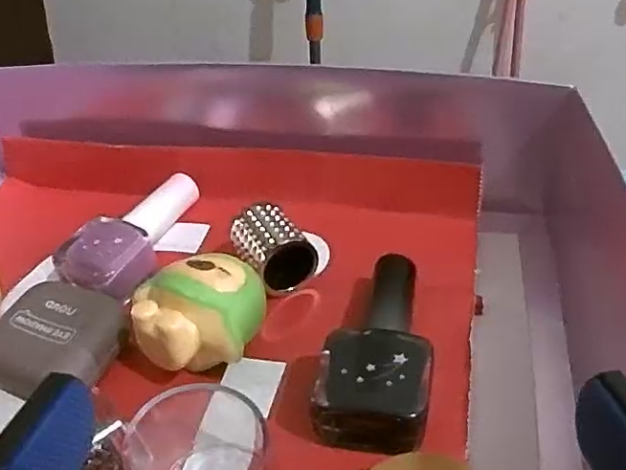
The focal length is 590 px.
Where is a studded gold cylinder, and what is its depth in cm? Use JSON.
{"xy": [264, 234], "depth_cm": 22.2}
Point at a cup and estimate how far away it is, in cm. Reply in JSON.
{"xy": [195, 446], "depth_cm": 17.0}
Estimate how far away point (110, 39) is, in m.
1.276
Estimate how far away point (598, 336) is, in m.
0.171
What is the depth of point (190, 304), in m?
0.181
